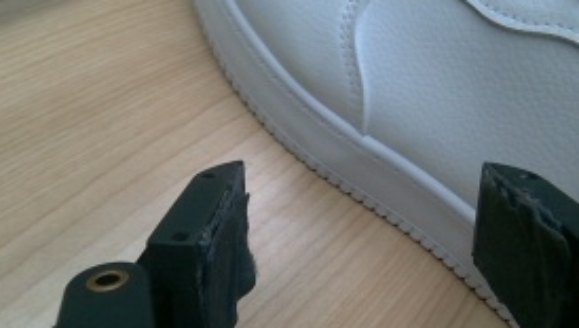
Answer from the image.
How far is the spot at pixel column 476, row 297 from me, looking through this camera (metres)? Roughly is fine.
0.16 m

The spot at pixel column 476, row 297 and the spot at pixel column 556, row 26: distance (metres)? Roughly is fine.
0.09 m

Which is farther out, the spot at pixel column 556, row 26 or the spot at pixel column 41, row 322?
the spot at pixel column 41, row 322

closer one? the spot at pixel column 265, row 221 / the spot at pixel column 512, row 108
the spot at pixel column 512, row 108

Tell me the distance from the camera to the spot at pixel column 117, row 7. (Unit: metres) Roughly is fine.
0.20 m

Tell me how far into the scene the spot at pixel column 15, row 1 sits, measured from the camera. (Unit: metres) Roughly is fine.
0.19 m

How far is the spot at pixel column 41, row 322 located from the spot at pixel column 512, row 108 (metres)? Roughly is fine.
0.14 m

